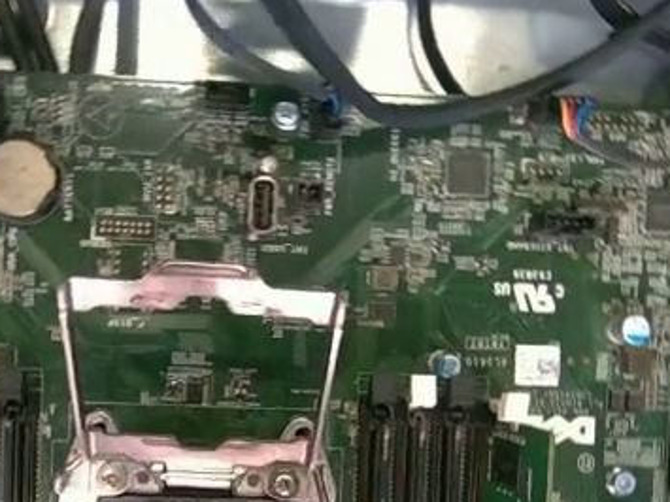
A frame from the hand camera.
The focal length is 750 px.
- Where along the depth axis is the cpu cover @ (182,287), counting from the camera in centimetres? Round it. Spell it out.
- twenty centimetres
- Tell me the distance between the camera and pixel (174,157). Answer in centimetres. Round it. Spell it out.
- twenty-one centimetres
- Give me the depth of pixel (467,44). Answer in centimetres. Round it. Spell it out.
- twenty-three centimetres
- I want to know how far pixel (182,357) is from the camera. Answer in centimetres. Round it. Spell it out.
- twenty centimetres
